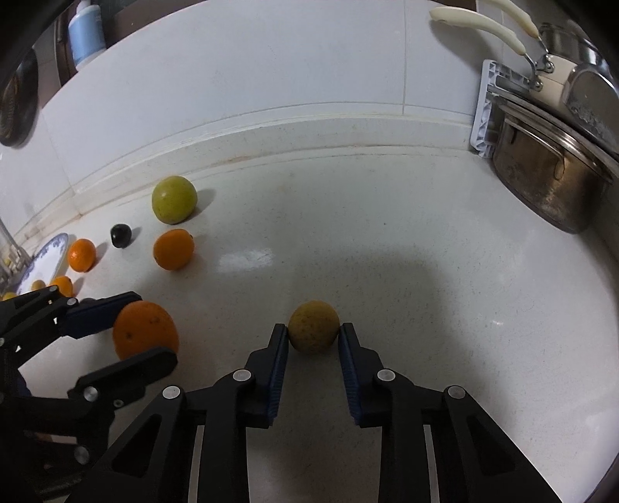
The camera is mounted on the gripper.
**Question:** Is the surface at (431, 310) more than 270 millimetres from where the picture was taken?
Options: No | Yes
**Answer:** No

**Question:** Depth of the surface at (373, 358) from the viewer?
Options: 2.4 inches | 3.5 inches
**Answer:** 3.5 inches

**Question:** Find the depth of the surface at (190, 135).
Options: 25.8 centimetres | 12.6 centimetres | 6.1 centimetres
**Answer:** 25.8 centimetres

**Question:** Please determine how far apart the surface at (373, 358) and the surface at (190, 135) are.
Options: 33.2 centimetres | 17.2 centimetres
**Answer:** 33.2 centimetres

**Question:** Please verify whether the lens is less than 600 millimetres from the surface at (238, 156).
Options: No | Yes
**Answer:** Yes

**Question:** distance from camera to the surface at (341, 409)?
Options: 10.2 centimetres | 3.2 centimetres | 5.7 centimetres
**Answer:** 10.2 centimetres

